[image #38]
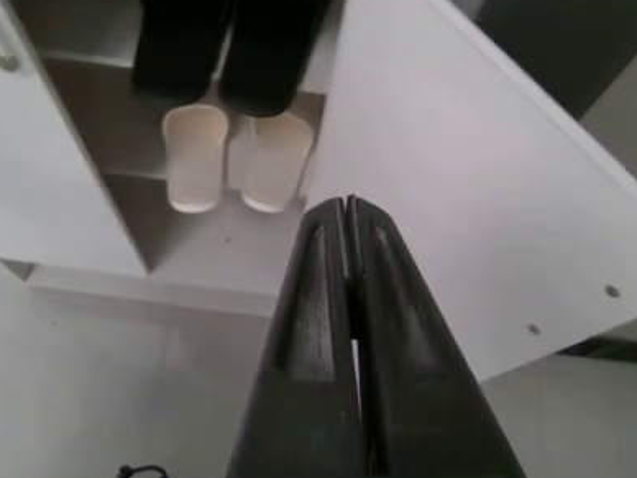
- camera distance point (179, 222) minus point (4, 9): 24 inches.
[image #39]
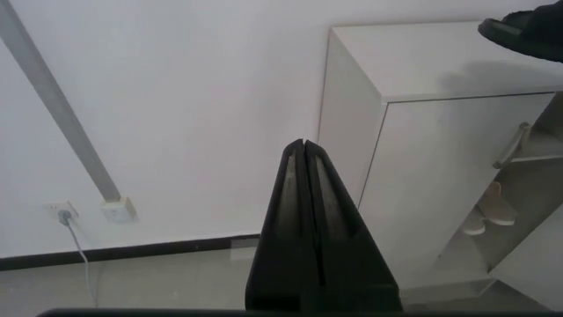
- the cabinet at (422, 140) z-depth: 15 inches.
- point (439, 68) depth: 15 inches.
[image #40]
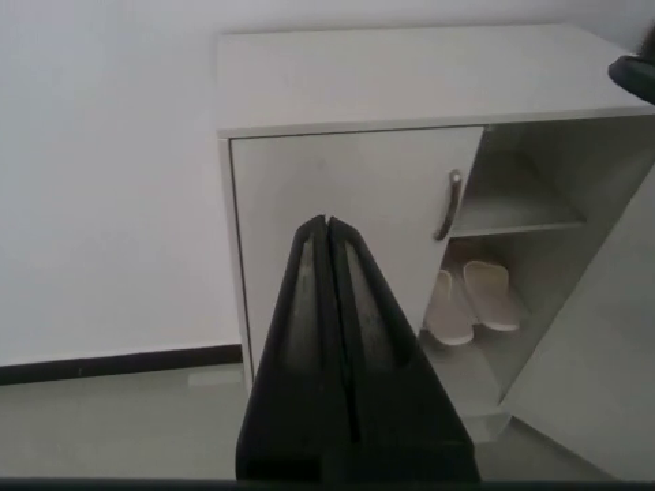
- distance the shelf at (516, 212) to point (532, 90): 8 inches.
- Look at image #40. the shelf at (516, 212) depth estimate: 25 inches.
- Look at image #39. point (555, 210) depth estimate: 24 inches.
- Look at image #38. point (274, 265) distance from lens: 40 inches.
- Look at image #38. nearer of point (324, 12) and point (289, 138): Point (324, 12).
